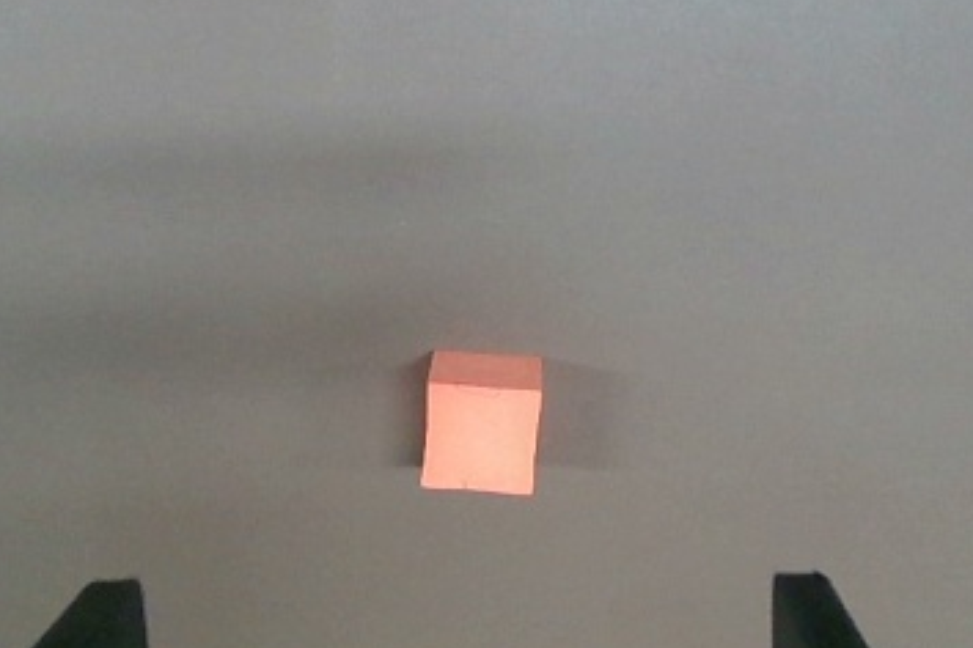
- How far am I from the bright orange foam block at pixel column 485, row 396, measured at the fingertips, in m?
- About 0.413m.
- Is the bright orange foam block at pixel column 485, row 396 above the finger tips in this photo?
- Yes.
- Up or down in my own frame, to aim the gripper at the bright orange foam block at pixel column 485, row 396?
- Down.
